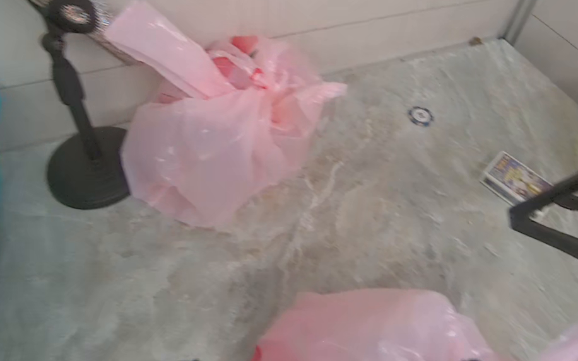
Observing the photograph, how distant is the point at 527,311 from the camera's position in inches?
17.84

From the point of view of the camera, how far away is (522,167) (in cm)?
56.7

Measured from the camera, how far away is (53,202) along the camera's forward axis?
1.669ft

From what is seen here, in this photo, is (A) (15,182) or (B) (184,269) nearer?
(B) (184,269)

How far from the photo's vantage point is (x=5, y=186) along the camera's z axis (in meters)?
0.52

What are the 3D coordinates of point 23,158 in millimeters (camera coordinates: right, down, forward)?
(-314, -29, 544)

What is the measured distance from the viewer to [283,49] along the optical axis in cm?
50.0

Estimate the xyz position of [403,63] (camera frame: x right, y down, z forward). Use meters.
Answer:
(0.198, -0.188, 0.694)

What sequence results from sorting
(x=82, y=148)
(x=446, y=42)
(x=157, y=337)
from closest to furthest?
(x=157, y=337) → (x=82, y=148) → (x=446, y=42)

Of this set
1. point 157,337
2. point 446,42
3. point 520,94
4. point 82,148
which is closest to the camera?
point 157,337

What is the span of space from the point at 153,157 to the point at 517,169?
47.3 centimetres

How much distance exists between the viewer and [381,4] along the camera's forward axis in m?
0.62

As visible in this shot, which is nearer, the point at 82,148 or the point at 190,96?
the point at 190,96

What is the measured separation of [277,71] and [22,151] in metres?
0.33

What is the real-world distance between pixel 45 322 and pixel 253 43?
13.47 inches

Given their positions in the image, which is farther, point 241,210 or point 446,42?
point 446,42

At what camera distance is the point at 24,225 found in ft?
1.61

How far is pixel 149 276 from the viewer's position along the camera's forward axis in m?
0.46

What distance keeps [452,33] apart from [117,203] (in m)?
0.60

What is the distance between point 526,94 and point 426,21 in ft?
0.67

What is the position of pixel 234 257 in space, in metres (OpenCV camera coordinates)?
(-0.056, 0.076, 0.478)

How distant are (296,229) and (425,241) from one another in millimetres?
153

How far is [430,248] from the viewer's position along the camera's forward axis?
0.49m
